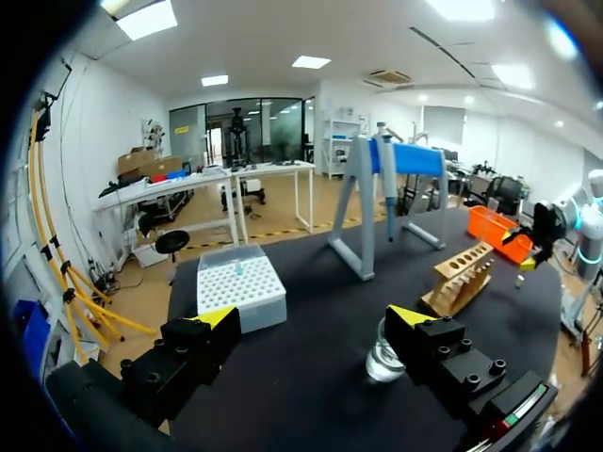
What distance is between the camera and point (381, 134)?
1.047 ft

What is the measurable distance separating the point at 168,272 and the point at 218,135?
4.670m

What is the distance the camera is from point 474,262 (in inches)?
11.55

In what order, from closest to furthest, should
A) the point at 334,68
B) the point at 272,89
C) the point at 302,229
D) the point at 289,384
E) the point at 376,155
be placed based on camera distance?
the point at 289,384 < the point at 376,155 < the point at 302,229 < the point at 334,68 < the point at 272,89

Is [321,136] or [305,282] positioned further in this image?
[321,136]

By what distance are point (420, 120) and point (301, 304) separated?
7076 mm

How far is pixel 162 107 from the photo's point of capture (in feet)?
10.428

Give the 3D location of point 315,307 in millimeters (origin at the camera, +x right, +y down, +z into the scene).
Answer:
(6, 123, 329)

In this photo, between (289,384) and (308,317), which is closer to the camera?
(289,384)

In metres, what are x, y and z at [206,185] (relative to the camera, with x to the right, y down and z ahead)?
(-0.895, -0.436, 1.509)

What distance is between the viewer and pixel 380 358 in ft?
0.601

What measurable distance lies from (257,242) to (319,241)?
5.323ft

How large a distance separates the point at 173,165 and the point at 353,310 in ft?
10.881

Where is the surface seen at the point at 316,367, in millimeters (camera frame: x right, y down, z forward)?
(6, 178, 228)

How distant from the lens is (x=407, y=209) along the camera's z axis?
8.196ft

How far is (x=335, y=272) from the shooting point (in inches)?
16.31

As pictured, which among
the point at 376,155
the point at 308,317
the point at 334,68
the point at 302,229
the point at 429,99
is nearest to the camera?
the point at 308,317

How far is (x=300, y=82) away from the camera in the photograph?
13.352ft

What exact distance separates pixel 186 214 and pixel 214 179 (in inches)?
68.78

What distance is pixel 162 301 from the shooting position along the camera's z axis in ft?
3.896

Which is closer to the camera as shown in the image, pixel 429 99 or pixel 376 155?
pixel 376 155

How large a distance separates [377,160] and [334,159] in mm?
4543

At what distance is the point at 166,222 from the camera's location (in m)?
2.483
